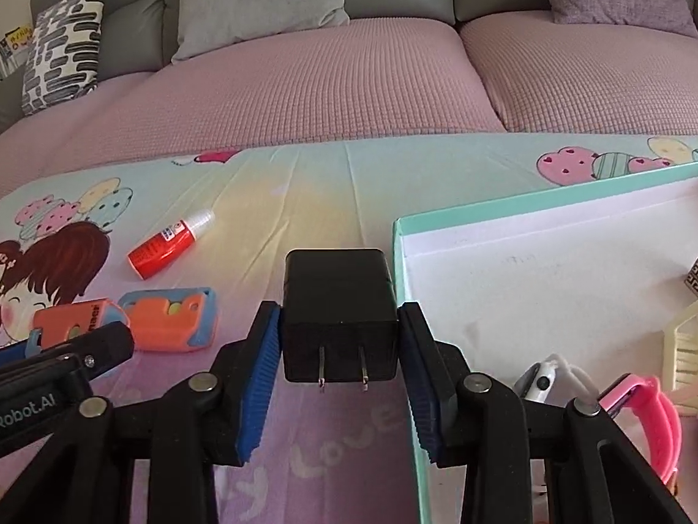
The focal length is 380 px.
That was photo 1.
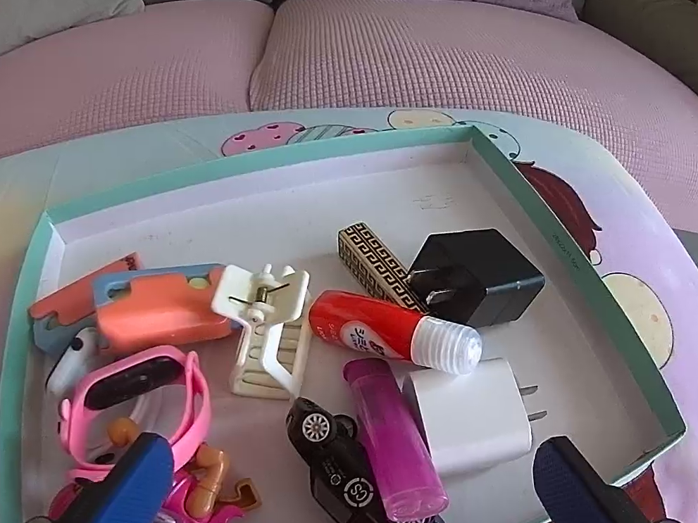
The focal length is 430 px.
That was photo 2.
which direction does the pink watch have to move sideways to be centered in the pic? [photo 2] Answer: right
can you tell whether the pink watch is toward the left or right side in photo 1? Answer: right
